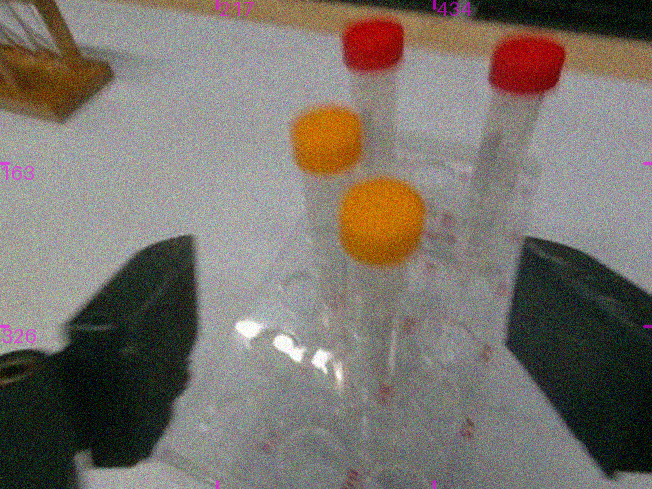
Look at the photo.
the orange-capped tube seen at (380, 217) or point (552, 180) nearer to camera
The orange-capped tube seen at (380, 217)
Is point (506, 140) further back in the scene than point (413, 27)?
Nope
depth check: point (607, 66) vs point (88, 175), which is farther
Point (607, 66)
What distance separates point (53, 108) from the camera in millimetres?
Around 345mm
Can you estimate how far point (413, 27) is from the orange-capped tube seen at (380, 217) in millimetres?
Around 401mm
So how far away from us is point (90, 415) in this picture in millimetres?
Around 70mm
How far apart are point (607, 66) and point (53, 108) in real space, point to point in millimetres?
Around 437mm
